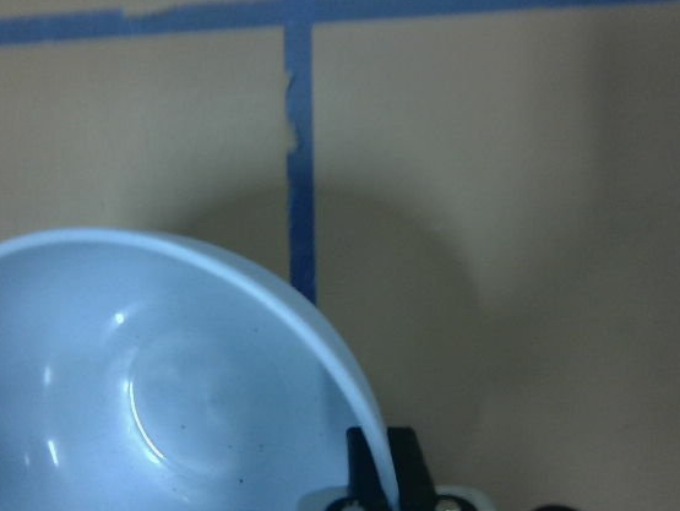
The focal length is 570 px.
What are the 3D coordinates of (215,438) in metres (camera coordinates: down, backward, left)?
(0.065, -0.203, 0.045)

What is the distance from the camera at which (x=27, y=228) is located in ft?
0.766

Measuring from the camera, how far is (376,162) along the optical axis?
0.209 m

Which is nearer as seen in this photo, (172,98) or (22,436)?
(22,436)

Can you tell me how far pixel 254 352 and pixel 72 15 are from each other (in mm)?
146

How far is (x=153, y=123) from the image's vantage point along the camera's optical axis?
219 millimetres

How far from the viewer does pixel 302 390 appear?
0.628 ft

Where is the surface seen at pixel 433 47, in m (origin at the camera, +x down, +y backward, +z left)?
(-0.073, -0.201, -0.033)

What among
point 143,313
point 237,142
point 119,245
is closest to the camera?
point 119,245

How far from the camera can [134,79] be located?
21.7 cm

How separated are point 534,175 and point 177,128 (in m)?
0.134

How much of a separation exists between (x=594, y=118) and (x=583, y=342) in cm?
8.0

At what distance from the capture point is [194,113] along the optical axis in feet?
0.709

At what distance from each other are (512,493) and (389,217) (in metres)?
0.119

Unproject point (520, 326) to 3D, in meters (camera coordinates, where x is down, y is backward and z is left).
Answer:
(0.026, -0.211, -0.067)

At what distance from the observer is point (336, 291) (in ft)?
0.720

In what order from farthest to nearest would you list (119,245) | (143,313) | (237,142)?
(237,142) → (143,313) → (119,245)

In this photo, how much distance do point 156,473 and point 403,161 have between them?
0.473 feet

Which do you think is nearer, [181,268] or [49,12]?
[181,268]

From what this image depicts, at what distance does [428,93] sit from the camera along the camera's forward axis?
203mm

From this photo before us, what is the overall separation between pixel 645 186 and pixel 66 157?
21.7cm

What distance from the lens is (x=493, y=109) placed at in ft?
0.659
